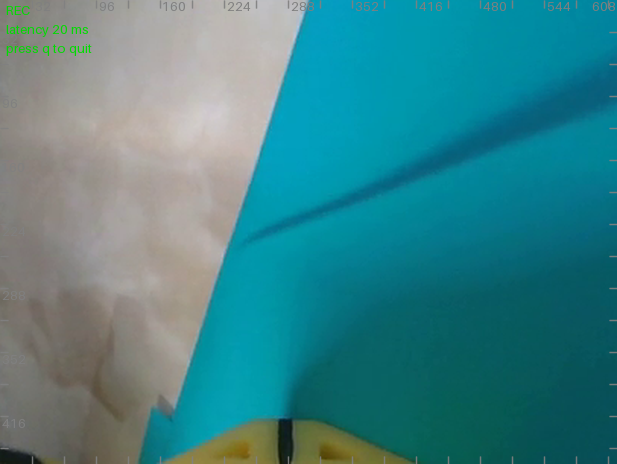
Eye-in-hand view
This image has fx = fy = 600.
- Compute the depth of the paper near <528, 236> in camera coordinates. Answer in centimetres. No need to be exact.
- 7 cm.
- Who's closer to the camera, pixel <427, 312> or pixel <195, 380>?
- Pixel <427, 312>.
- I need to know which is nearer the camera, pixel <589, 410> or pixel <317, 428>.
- Pixel <589, 410>.
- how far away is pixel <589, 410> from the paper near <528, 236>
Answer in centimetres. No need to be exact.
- 2 cm.
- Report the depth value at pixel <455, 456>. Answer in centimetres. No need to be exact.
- 8 cm.
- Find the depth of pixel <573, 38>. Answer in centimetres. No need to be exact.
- 6 cm.
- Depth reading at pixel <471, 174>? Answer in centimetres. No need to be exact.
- 7 cm.
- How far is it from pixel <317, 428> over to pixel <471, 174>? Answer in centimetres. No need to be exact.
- 4 cm.
